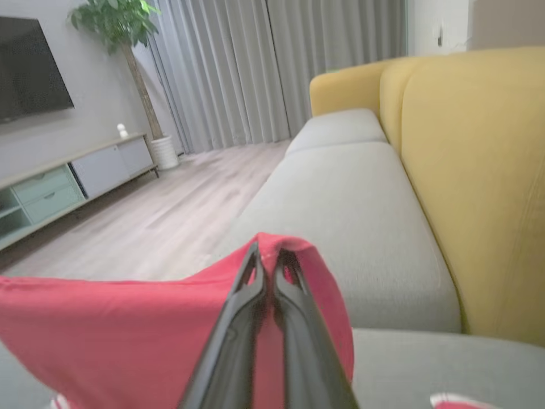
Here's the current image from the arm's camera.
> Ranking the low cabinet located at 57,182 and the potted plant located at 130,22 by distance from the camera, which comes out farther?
the potted plant
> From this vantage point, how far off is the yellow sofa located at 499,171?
0.4 m
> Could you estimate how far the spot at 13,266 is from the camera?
1.7 m
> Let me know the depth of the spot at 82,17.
2.6 m
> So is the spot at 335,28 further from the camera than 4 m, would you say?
no
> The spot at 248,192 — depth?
2.1 m
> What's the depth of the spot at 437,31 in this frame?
1.8 m
